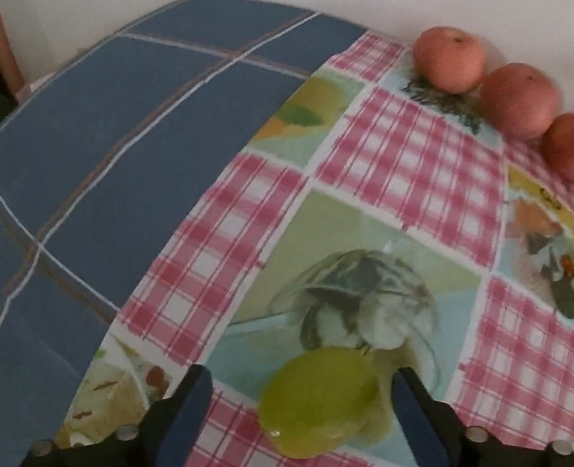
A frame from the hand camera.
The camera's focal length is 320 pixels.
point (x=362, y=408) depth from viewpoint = 0.100 metres
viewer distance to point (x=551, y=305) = 0.155 metres
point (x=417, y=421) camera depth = 0.078 metres
